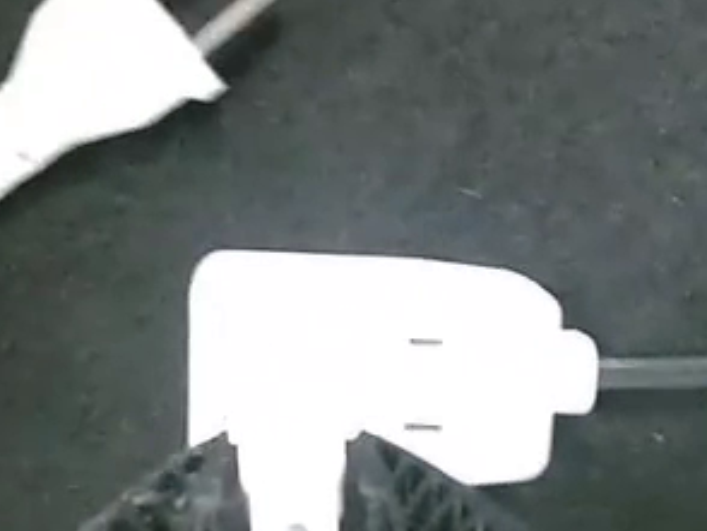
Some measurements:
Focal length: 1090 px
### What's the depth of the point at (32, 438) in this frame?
16.1 cm.

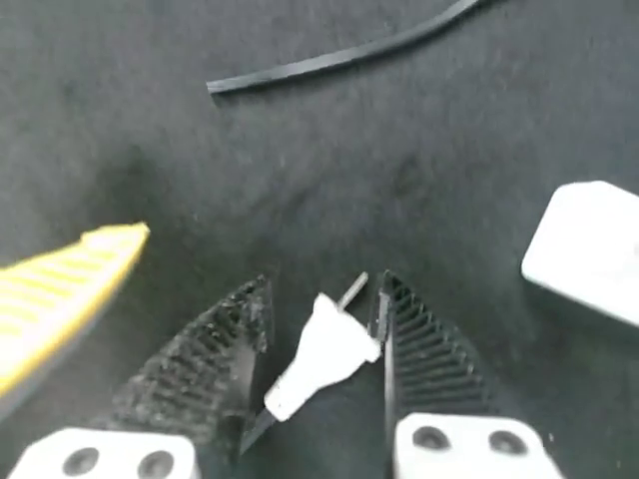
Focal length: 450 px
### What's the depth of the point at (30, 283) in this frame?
9.0 cm.

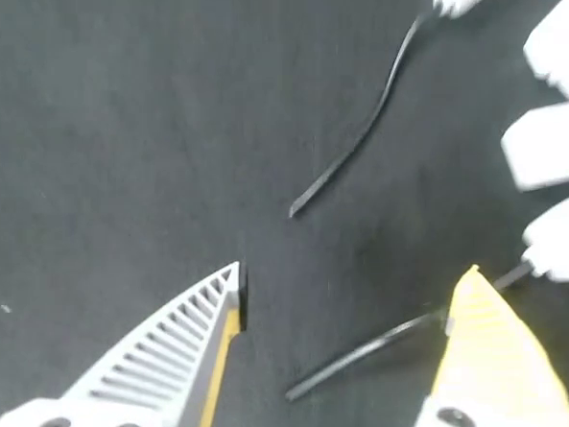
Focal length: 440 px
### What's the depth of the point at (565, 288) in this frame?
20.5 cm.

